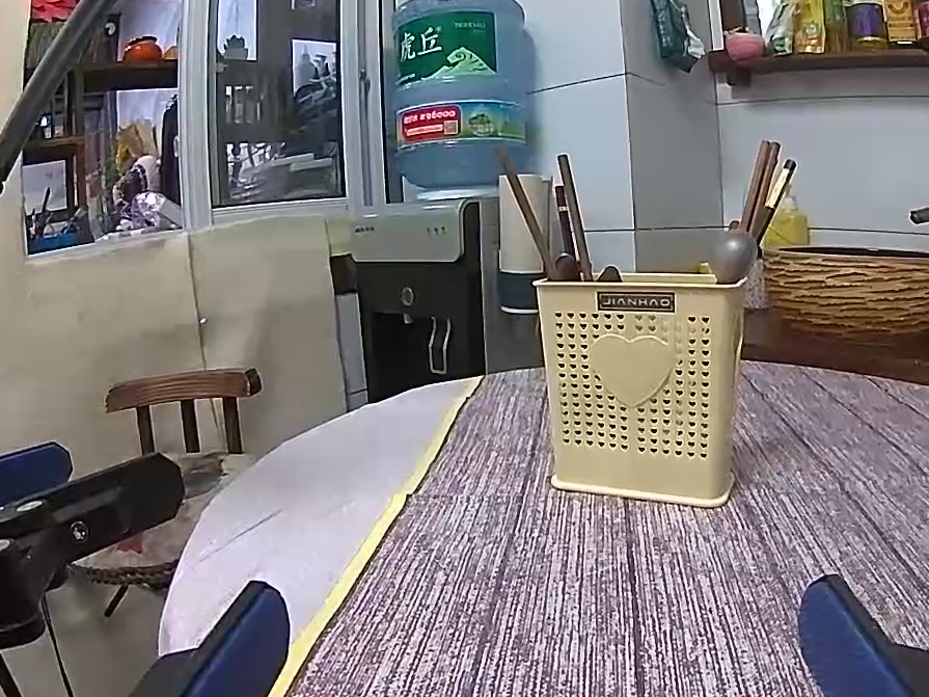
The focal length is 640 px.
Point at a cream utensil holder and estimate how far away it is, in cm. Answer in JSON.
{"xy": [646, 351], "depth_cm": 41.8}
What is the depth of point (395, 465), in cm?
53.4
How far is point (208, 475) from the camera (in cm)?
80.3
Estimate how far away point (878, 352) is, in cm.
86.1
